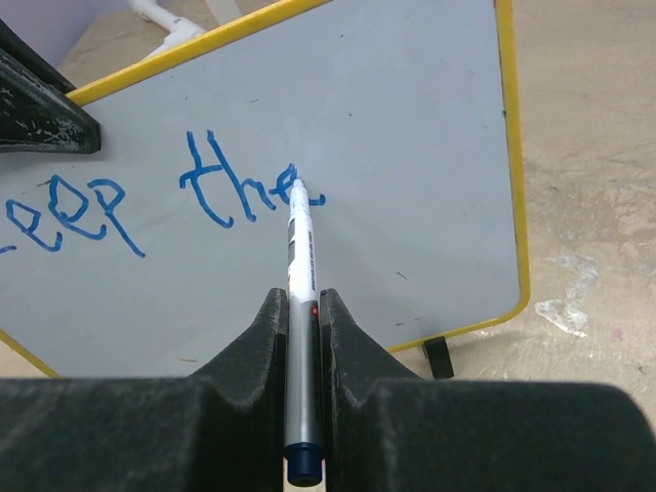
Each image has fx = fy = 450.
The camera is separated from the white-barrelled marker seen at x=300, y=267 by 0.16m.
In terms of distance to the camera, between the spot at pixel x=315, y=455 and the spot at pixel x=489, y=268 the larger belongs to the spot at pixel x=489, y=268.
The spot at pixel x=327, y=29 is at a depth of 0.17m.
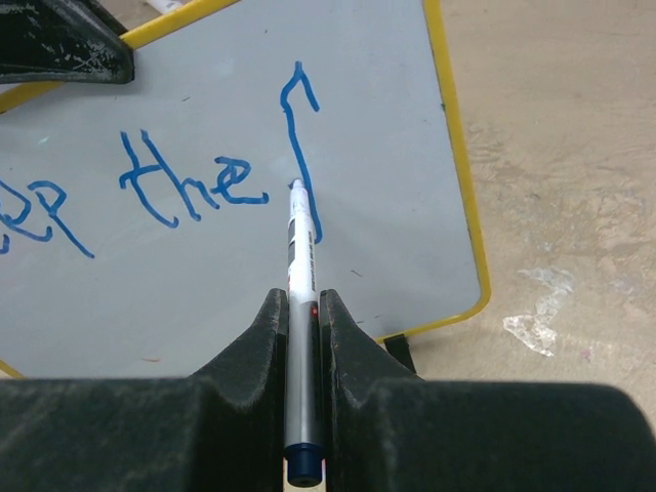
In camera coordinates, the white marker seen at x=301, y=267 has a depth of 0.16m.
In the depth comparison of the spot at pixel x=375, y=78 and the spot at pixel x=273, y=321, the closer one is the spot at pixel x=273, y=321.
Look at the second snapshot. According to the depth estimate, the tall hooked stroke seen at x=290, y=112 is 0.18m from the camera.
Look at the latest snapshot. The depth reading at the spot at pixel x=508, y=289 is 0.29m.
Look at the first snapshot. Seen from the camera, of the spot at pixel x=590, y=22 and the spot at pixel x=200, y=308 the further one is the spot at pixel x=590, y=22.
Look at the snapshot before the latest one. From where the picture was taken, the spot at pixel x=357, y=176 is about 0.20m away.
